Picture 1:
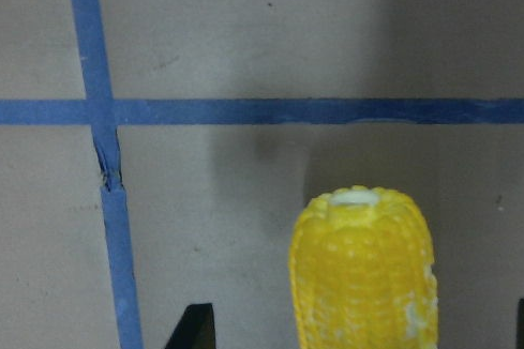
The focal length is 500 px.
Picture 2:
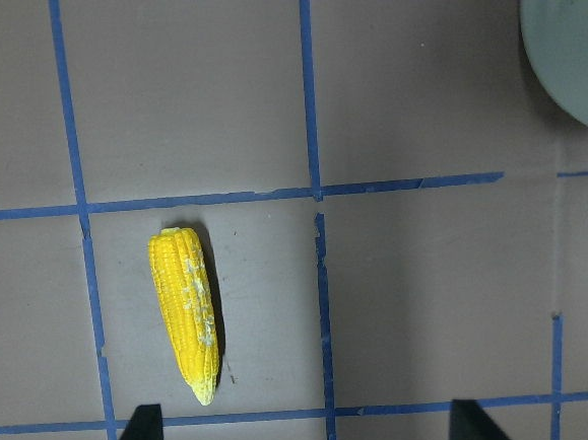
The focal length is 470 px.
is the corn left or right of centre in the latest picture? left
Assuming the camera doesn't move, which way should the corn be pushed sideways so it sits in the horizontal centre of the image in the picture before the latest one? left
